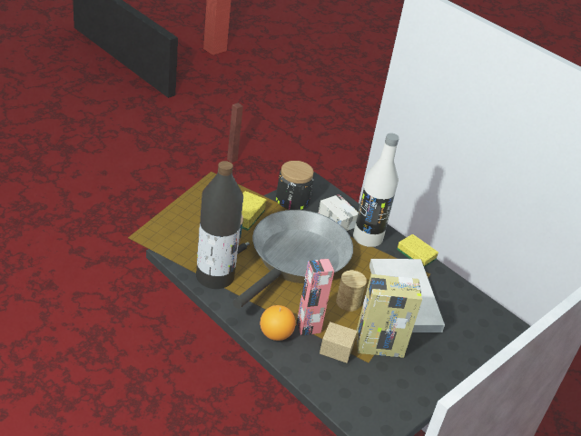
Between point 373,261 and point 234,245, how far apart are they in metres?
0.360

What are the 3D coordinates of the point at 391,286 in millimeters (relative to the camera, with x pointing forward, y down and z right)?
(1656, 139, 205)

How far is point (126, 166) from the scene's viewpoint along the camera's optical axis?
143.15 inches

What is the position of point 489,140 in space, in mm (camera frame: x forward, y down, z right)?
(2084, -198, 508)

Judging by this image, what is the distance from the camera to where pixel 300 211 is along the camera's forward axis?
202.3cm

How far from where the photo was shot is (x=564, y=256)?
2.047 metres

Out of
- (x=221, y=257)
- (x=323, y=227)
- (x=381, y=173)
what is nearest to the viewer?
(x=221, y=257)

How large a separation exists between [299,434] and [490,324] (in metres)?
1.001

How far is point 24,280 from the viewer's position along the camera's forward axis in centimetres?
302.1

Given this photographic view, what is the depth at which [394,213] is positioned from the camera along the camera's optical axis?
7.998 ft

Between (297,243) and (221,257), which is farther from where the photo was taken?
(297,243)

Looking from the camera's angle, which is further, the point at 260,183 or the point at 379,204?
the point at 260,183

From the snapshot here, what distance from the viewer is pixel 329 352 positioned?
5.626 feet

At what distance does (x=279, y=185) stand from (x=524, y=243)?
0.655m

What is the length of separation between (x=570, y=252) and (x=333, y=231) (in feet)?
1.941

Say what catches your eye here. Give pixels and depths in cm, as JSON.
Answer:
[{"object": "sponge", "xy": [418, 250], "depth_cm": 199.5}]

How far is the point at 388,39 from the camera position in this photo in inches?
195.02

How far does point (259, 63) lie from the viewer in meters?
4.522
